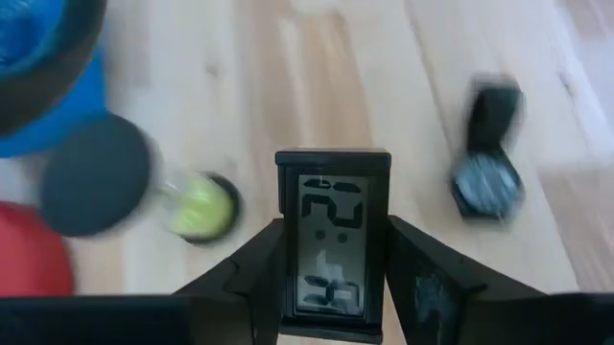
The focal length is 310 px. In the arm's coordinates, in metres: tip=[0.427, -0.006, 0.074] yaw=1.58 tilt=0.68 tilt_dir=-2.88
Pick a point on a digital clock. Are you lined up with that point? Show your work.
Digital clock: pixel (333, 180)
Spot straight below the gripper: (337, 229)
Gap right in the image ≈ 0.001 m
Gap up in the image ≈ 0.014 m
Image right, in the arm's axes = (cos(yaw), sin(yaw)) = (cos(1.58), sin(1.58)) = (-0.009, 1.000)
Image up, in the arm's axes = (-sin(yaw), cos(yaw)) = (-1.000, -0.009)
Move = gap right × image right + gap up × image up = 0.001 × (-0.009, 1.000) + 0.014 × (-1.000, -0.009) = (-0.014, 0.001) m
New position = tip + move = (0.427, -0.006) + (-0.014, 0.001) = (0.413, -0.005) m
Distance to move = √((-0.014)² + 0.001²) = 0.014 m
Lined up (within 0.02 m)? 0.014 < 0.02, so yes
